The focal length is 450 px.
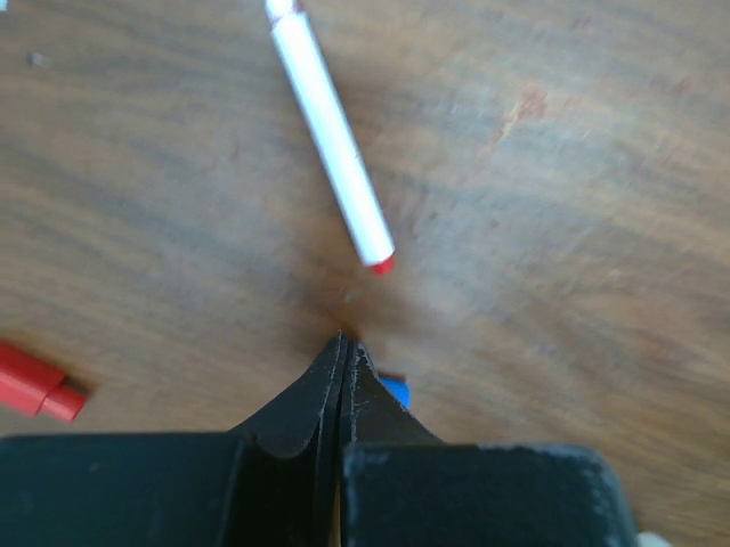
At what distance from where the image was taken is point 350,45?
0.384 feet

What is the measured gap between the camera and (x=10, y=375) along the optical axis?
14.1cm

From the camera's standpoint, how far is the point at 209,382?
15.6cm

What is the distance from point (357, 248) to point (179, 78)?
0.068 m

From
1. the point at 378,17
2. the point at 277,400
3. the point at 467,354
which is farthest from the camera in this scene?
the point at 467,354

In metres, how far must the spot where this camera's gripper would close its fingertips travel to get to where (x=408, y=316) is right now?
0.023

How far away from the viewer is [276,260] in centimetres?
13.9

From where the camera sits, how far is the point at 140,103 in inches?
4.75

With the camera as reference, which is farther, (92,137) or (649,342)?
(649,342)

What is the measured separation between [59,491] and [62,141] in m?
0.125

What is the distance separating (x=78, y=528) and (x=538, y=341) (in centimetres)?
14.6

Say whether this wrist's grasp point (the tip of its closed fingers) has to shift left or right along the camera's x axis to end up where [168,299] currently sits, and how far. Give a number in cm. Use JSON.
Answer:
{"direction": "left", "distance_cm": 5.8}

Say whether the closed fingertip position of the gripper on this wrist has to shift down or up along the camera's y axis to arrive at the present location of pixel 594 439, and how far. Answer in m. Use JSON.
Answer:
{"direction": "down", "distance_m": 0.039}

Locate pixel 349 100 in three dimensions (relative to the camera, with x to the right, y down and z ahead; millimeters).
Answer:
(-6, -49, 122)

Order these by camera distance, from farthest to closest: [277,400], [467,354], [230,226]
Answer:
[467,354]
[230,226]
[277,400]

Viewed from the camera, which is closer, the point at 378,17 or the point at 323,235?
the point at 378,17

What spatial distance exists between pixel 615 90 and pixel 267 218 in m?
0.106

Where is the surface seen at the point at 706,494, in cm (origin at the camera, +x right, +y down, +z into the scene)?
(2.4, 1.6, 3.2)

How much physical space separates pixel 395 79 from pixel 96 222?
98 millimetres

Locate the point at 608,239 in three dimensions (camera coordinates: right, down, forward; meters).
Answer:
(0.075, -0.012, 0.141)

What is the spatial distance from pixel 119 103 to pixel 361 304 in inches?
3.57

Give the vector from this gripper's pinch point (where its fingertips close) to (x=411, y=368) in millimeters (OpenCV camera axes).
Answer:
(22, 8, 9)

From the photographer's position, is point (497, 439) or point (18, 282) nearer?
point (18, 282)

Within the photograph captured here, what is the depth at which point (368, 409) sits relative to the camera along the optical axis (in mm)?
88

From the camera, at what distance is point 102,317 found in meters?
0.145

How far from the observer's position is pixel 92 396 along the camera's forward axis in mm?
157

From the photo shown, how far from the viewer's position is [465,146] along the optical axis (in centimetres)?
12.8
